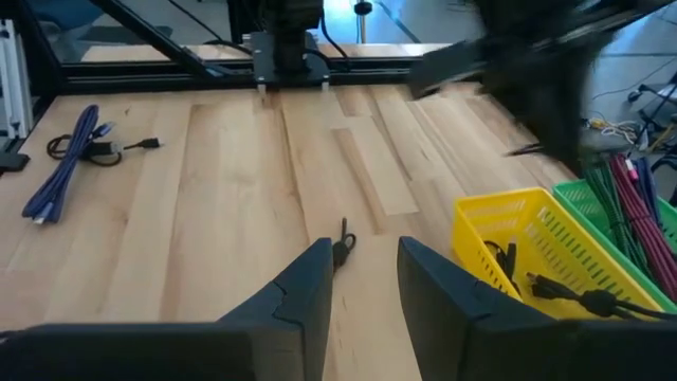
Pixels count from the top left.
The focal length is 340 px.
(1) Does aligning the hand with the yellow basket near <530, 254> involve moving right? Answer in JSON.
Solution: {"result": true}
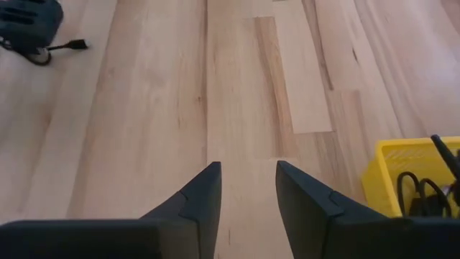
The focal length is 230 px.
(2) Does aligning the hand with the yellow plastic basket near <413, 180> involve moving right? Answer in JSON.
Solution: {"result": true}
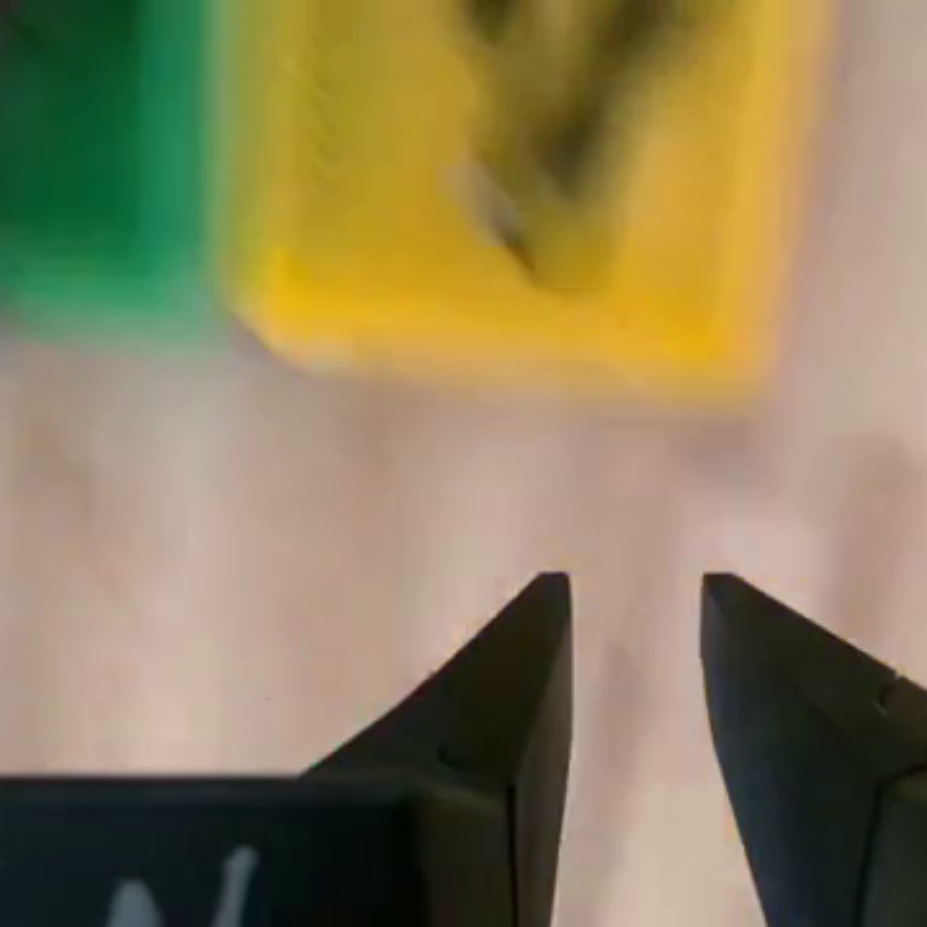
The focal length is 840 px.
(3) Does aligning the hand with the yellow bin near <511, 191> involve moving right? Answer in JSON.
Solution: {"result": false}
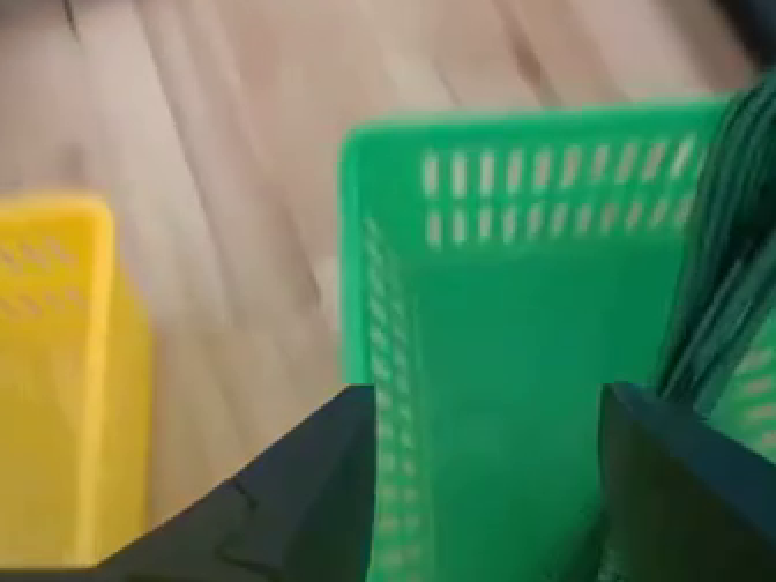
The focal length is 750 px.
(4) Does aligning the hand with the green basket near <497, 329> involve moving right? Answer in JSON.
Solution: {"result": true}
